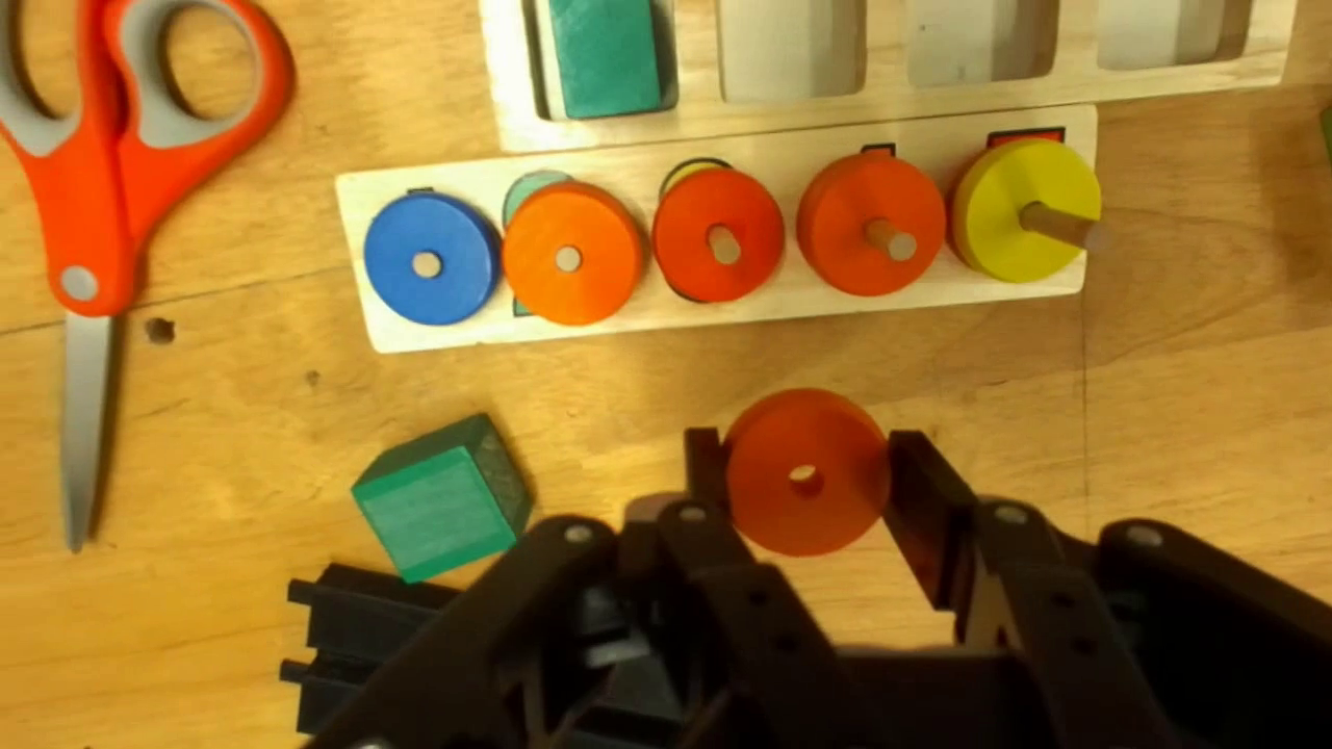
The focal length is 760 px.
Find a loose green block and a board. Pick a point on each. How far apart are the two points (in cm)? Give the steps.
Loose green block: at (442, 509), depth ≈ 23.4 cm
Board: at (474, 187), depth ≈ 21.8 cm
Offset across the image ≈ 9.6 cm
Depth offset = 23.4 − 21.8 = 1.6 cm
Total distance = √(offset across the image² + depth offset²) = √(9.6² + 1.6²) = 9.7 cm
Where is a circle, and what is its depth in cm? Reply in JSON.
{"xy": [808, 478], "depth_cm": 17.2}
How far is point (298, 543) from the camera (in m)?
0.271
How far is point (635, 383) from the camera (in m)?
0.250
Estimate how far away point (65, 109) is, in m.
0.224
